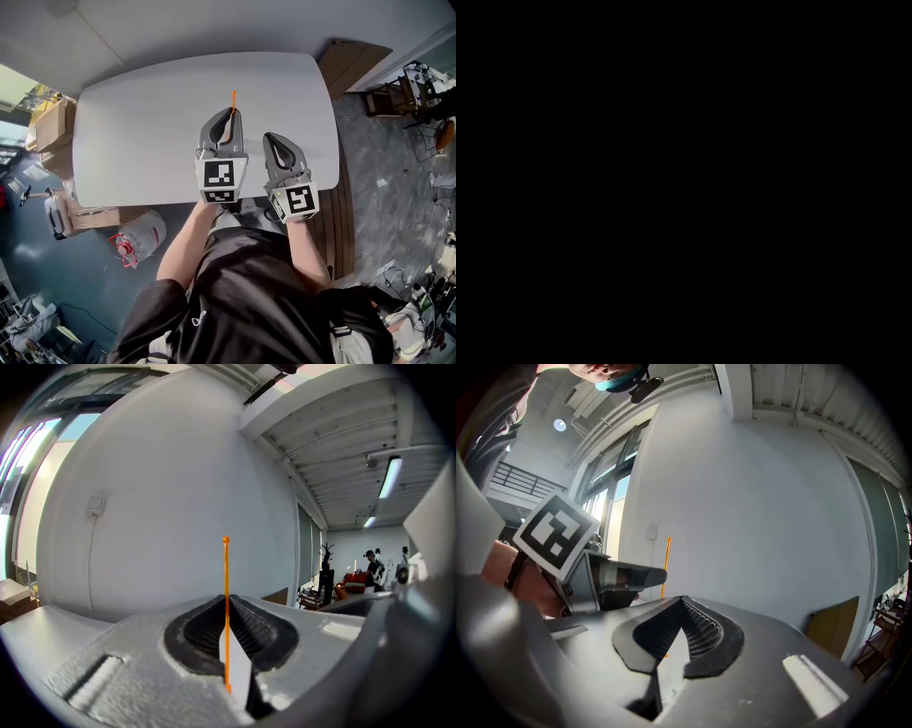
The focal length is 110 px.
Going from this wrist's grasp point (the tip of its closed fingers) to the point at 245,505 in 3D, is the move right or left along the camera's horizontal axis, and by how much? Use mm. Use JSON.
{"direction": "right", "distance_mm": 125}

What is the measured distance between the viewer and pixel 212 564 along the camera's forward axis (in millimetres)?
624

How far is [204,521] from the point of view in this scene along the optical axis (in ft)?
1.99

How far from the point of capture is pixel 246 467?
2.755 ft

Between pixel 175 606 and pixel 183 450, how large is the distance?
929 millimetres

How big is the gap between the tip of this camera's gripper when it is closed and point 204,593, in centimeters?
54.8

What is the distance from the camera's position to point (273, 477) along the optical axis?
44.03 inches

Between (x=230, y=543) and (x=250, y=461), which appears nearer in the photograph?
(x=230, y=543)

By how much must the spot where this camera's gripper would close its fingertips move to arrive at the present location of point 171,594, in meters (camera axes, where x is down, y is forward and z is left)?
(0.202, 0.370, 0.298)

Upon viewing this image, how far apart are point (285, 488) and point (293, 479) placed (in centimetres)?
49.4

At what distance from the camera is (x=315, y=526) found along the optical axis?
3056 mm

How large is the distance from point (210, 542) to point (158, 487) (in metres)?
0.42

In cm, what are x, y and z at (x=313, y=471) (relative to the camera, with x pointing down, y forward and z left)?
(-134.7, 143.6, -155.3)

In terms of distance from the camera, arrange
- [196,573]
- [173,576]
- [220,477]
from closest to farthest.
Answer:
[173,576] → [196,573] → [220,477]

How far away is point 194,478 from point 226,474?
26.0cm

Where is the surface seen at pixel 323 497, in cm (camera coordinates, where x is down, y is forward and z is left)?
(-121.8, 208.3, -241.7)

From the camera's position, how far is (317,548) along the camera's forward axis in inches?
119.31

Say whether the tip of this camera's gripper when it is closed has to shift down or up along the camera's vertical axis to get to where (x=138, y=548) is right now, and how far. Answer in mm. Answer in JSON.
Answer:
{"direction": "up", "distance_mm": 36}

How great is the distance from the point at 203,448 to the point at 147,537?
2.314 ft

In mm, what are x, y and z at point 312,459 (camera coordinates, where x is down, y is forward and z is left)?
(-1393, 1183, -1355)

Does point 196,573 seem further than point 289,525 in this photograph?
No

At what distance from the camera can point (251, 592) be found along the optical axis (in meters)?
0.81

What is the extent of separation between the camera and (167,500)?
0.49m

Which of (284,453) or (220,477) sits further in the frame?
(284,453)

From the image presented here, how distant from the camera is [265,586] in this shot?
915mm

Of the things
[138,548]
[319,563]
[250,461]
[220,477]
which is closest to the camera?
[138,548]

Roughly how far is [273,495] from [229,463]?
597 millimetres
